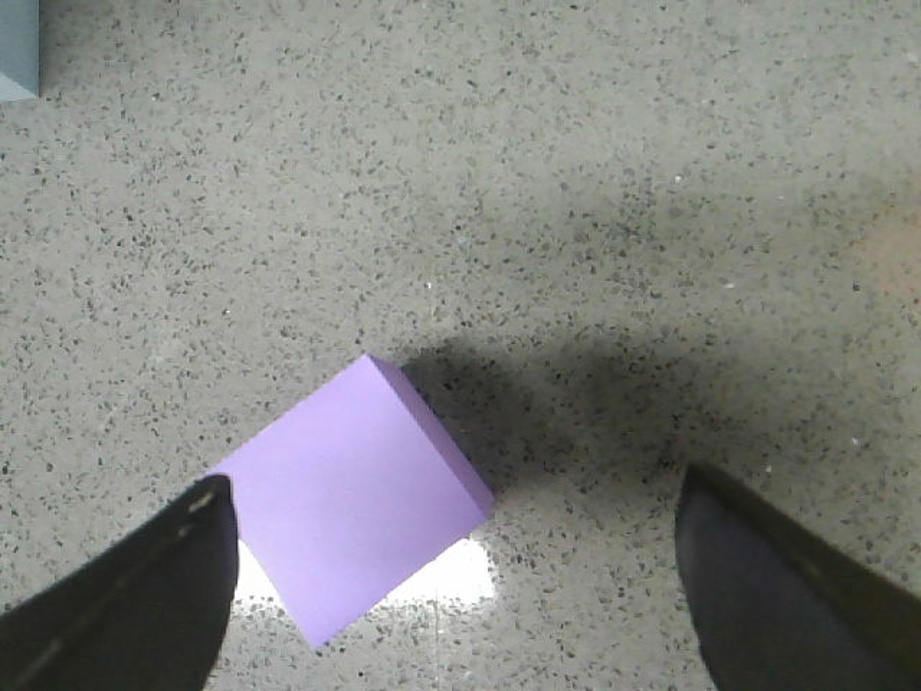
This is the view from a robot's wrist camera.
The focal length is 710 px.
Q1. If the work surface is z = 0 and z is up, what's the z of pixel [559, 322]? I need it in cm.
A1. Around 0.0 cm

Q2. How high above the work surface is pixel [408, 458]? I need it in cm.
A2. Around 6.1 cm

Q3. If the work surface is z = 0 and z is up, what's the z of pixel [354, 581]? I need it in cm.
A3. Around 6.1 cm

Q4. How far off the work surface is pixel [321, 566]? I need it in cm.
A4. Around 6.1 cm

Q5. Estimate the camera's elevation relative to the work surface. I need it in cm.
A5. Around 26.3 cm

